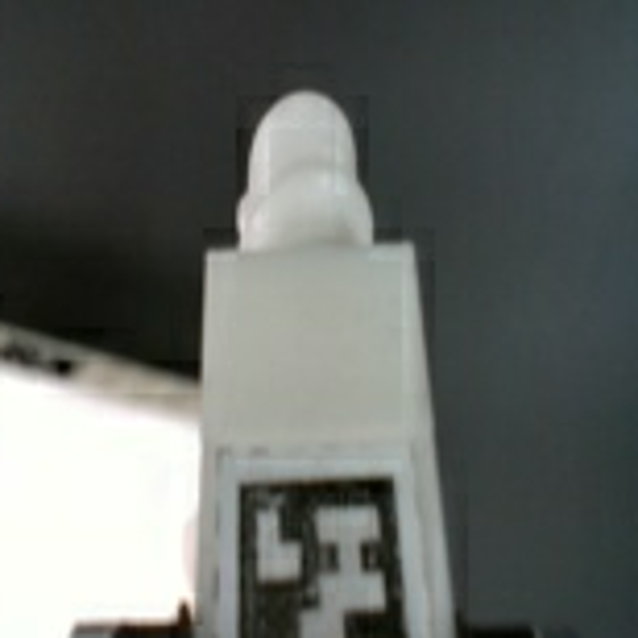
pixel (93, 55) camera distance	197 mm
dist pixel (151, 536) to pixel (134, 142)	71 mm
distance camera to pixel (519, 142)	213 mm
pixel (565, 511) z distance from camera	226 mm
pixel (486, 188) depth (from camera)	214 mm
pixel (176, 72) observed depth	200 mm
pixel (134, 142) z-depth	200 mm
